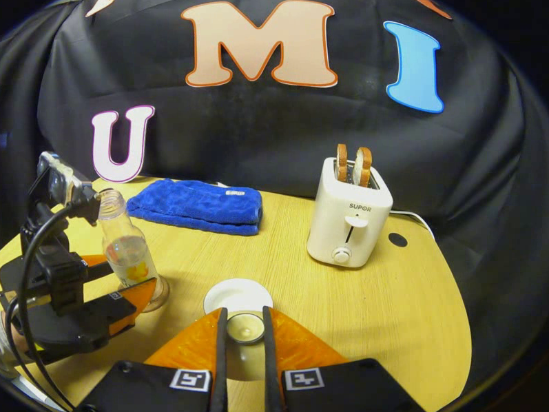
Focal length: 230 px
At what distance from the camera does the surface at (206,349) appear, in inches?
3.4 inches
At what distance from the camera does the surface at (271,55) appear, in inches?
16.9 inches
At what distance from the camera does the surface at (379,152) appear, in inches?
20.8 inches
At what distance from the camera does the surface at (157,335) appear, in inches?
9.1 inches
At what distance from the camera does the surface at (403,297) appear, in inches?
13.2 inches
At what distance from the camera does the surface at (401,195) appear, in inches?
22.0 inches
